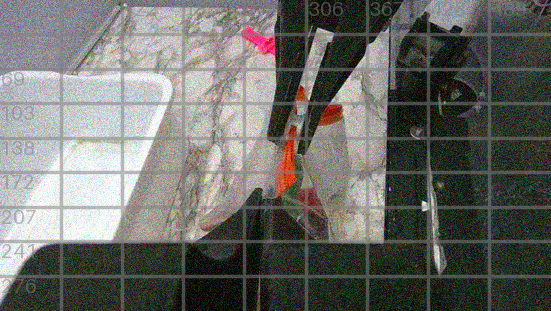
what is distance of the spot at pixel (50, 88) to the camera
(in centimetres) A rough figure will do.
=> Looks like 45cm.
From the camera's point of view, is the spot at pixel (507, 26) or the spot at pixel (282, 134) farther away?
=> I'd go with the spot at pixel (507, 26).
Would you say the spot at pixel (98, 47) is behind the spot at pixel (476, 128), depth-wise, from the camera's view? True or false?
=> true
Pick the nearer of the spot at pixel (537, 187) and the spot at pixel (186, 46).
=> The spot at pixel (537, 187) is closer to the camera.
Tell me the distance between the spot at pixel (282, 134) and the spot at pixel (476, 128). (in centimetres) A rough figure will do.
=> They're about 46cm apart.
